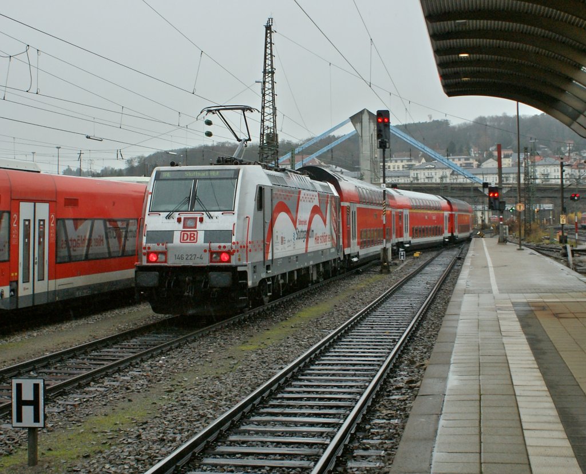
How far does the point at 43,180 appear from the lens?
13.9 m

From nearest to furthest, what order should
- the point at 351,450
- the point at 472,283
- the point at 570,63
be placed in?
the point at 351,450
the point at 570,63
the point at 472,283

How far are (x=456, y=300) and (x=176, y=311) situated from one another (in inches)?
280

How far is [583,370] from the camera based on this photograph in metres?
8.59

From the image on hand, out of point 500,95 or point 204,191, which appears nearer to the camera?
point 204,191

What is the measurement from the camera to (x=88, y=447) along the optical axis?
6.43m

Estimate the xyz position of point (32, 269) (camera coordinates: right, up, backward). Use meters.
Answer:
(-4.99, -0.63, -13.40)

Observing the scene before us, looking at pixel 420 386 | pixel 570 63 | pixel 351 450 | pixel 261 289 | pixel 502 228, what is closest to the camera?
pixel 351 450

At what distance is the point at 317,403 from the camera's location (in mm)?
7902

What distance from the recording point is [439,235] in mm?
49906

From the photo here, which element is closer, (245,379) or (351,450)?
(351,450)

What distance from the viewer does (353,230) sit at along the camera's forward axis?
1027 inches

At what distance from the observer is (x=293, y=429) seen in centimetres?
683

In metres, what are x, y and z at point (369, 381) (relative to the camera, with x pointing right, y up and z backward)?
(1.00, -1.87, -9.04)

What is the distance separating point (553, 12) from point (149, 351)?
7979mm

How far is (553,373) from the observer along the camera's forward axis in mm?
8484

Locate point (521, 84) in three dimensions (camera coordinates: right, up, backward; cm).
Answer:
(509, 341, -1559)

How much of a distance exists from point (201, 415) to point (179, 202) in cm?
713

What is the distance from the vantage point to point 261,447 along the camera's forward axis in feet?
20.8

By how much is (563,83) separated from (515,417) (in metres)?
9.45

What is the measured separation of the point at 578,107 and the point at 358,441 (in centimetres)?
1070

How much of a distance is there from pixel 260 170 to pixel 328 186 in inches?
310
